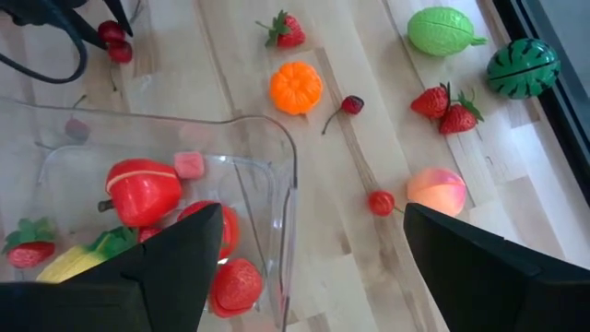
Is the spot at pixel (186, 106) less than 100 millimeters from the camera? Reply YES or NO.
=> NO
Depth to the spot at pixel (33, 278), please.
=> ~272 millimeters
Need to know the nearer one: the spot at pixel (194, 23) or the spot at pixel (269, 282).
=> the spot at pixel (269, 282)
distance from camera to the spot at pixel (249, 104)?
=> ~322 millimeters
